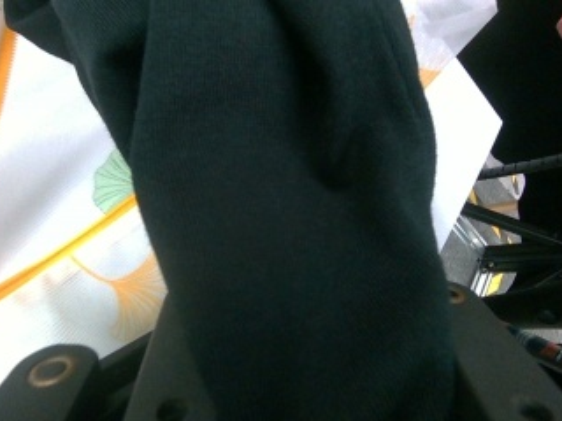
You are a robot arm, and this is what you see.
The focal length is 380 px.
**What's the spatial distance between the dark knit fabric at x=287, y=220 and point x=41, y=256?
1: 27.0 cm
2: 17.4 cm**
2

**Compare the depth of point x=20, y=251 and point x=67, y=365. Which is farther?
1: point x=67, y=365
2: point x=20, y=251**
2

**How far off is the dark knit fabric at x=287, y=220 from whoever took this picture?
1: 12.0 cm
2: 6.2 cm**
2

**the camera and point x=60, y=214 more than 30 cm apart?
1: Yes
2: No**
2

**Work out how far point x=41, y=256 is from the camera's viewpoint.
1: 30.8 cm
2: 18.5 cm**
2

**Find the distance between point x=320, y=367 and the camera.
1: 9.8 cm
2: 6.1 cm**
2

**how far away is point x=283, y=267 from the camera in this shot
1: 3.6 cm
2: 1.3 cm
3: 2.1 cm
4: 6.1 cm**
4

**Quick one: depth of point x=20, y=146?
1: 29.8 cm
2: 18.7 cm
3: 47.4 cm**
2

